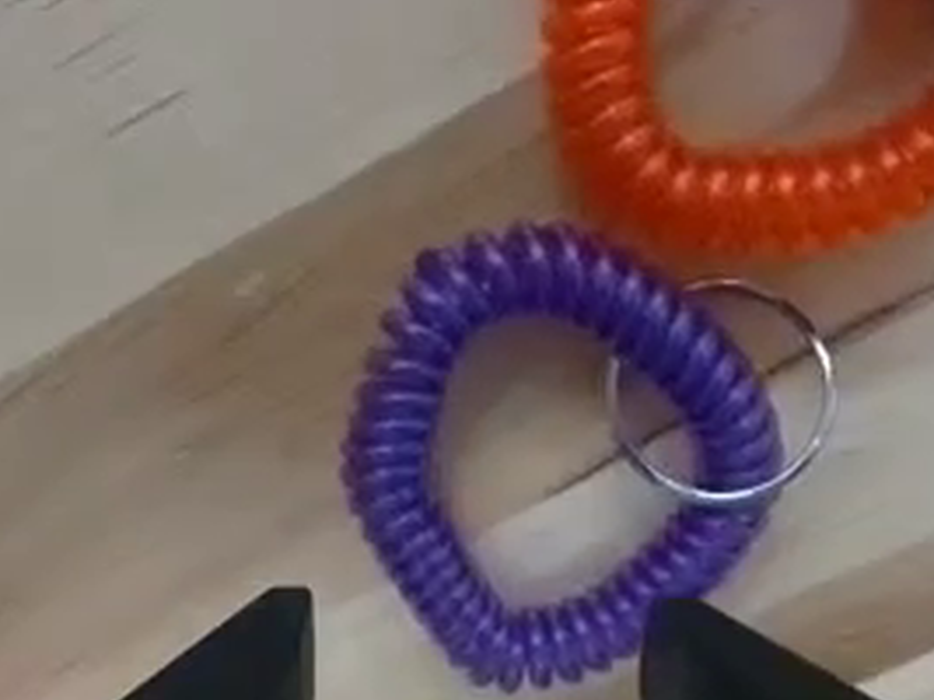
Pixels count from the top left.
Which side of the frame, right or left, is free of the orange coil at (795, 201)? left
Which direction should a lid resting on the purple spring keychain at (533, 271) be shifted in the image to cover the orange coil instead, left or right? right
